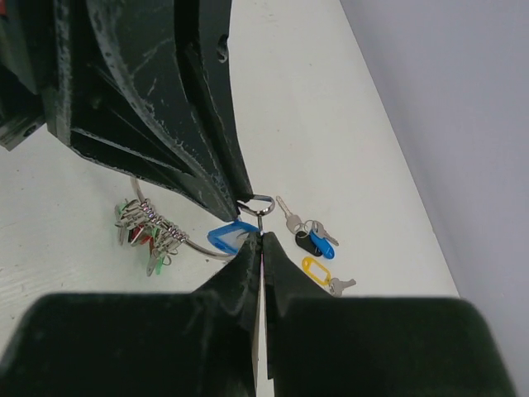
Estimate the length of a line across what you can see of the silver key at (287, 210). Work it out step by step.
True size ≈ 4.7 cm
Edge pixels: (281, 198), (298, 231)
Size in the image = √((298 − 281)² + (231 − 198)²) = 37 px
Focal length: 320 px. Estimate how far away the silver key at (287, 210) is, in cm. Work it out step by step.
Distance = focal length × true size ÷ size in the image = 320 × 4.7 ÷ 37 = 40.6 cm
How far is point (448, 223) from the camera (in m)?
0.621
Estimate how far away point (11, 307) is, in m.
0.236
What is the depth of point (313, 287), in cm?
8.6
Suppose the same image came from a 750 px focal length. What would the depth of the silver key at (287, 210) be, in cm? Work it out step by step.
Distance = focal length × true size ÷ size in the image = 750 × 4.7 ÷ 37 = 95.3 cm
